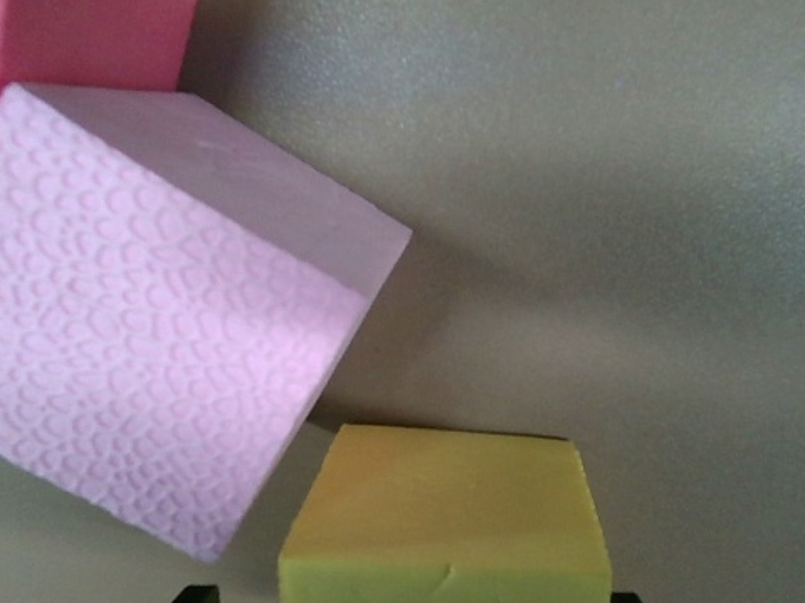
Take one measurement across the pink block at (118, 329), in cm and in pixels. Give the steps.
Real size ~ 8.2 cm
Edge pixels: (40, 476), (230, 120)
Size in the image = sqrt((230 - 40)**2 + (476 - 120)**2) = 404 px
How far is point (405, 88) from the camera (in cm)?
14.6
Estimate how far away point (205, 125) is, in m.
0.133
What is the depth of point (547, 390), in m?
0.170
